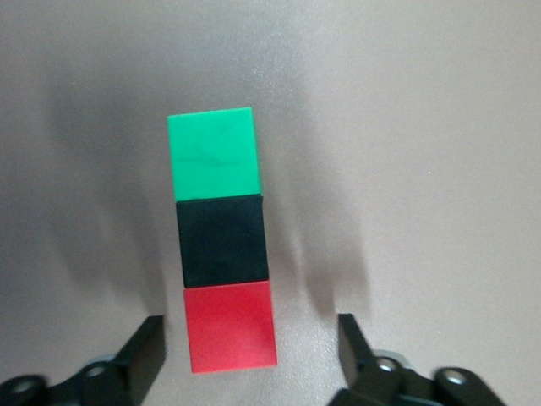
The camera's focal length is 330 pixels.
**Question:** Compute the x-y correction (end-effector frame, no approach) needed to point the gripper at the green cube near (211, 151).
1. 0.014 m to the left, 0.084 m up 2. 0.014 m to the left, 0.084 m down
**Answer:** 1.

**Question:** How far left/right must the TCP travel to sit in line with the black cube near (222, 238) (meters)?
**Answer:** 0.009 m to the left.

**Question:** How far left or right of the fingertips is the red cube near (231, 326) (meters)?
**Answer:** 0.006 m to the left.

